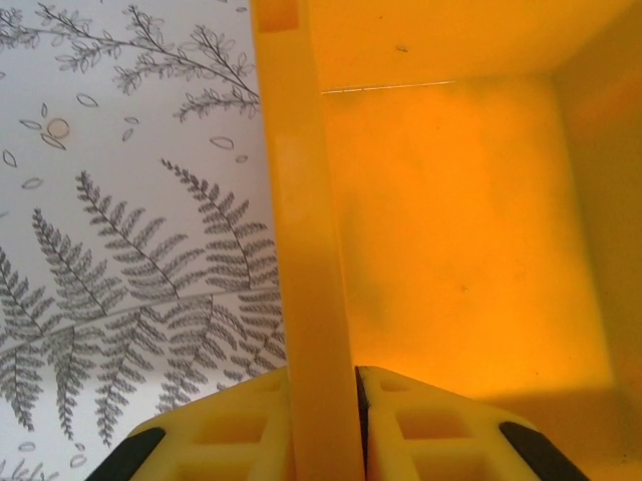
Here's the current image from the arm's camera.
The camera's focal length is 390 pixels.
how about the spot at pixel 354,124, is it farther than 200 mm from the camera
Nope.
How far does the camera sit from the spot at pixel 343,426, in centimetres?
6.2 cm.
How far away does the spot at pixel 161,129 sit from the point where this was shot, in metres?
0.142 m.
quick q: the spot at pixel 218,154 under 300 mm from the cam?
Yep.
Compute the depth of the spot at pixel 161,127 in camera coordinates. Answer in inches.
5.6 in.
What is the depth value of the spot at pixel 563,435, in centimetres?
13.7 cm.
